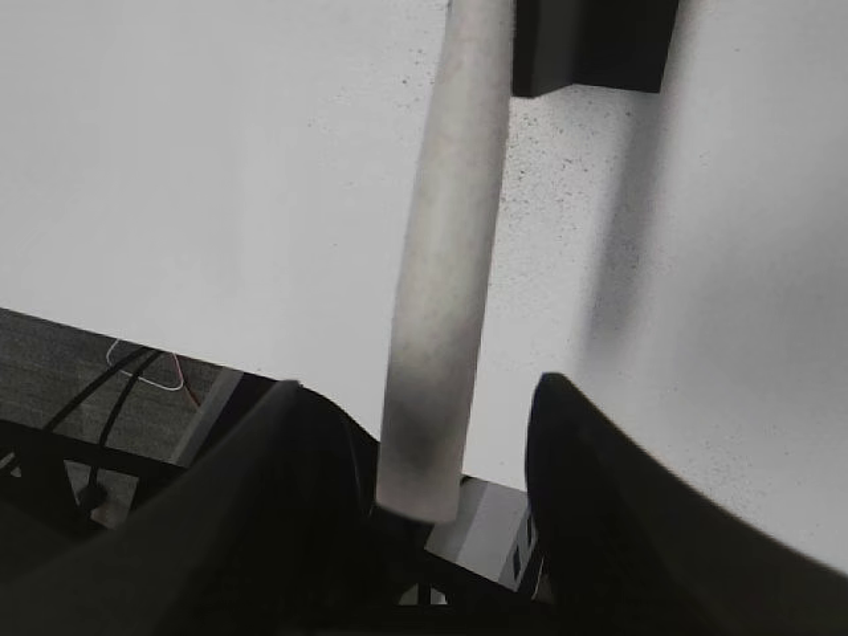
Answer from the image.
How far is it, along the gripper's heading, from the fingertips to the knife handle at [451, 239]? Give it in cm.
about 1.5 cm
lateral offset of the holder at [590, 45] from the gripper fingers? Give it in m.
0.064 m to the right
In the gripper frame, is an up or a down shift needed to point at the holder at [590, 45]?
up
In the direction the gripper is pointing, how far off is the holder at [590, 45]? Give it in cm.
about 15.0 cm
